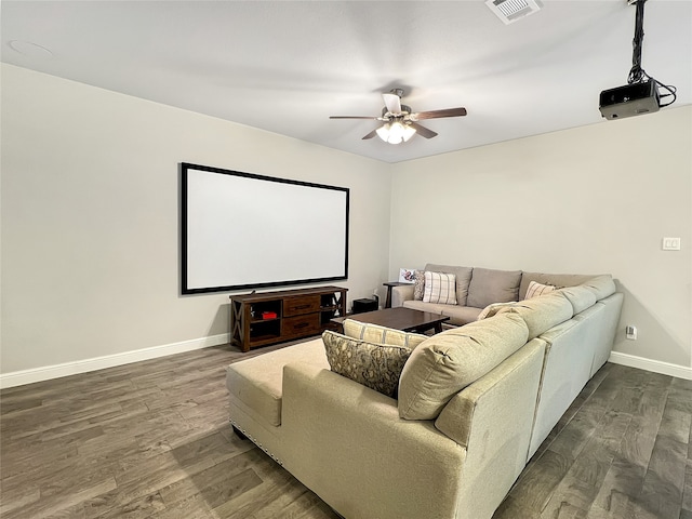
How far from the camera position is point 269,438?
6.10ft

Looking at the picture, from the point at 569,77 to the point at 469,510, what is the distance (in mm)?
3052

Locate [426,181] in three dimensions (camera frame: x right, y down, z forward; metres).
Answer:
(1.26, -1.23, 5.30)

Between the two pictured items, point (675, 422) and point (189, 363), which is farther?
point (189, 363)

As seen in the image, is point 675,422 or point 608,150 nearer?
point 675,422

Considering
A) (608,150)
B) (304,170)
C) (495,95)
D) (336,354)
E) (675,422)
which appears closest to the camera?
(336,354)

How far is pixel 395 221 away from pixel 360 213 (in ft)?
2.38

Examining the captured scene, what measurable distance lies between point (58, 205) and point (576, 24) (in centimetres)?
405

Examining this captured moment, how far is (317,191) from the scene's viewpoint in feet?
15.5

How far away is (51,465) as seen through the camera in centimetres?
187

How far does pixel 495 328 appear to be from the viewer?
1.49 meters

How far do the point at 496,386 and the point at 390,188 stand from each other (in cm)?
484

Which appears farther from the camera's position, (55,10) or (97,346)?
(97,346)

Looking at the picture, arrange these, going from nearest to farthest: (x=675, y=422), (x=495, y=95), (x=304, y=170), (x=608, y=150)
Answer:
1. (x=675, y=422)
2. (x=495, y=95)
3. (x=608, y=150)
4. (x=304, y=170)

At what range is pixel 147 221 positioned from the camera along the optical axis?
3359mm

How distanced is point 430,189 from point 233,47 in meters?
3.59

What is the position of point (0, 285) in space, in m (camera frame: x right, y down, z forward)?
(-2.74, 0.21, 2.69)

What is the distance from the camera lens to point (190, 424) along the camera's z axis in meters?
2.29

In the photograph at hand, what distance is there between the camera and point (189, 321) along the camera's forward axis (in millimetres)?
3689

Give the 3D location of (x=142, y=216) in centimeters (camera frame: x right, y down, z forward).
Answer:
(-200, -42, 332)

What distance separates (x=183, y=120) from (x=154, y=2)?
1.70 m

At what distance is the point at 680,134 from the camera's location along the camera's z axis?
10.6 feet

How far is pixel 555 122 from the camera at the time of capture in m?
3.70
